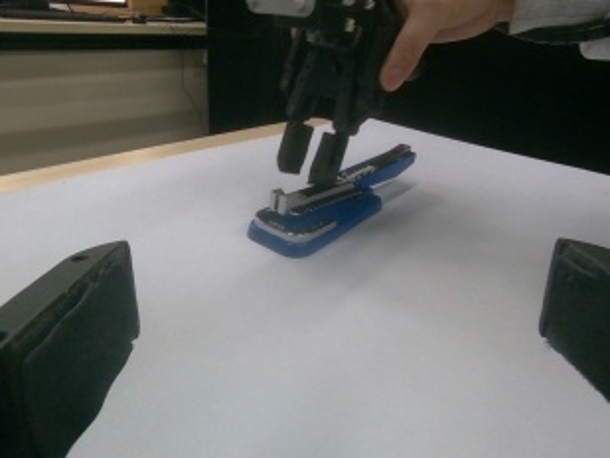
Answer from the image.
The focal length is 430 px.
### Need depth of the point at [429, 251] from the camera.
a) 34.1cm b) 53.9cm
a

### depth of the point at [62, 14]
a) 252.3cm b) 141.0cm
b

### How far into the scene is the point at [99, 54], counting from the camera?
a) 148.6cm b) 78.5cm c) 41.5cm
a

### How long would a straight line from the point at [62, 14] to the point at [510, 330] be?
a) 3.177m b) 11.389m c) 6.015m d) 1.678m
d

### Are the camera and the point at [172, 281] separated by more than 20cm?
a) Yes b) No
a

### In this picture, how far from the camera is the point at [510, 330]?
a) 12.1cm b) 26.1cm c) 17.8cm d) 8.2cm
b

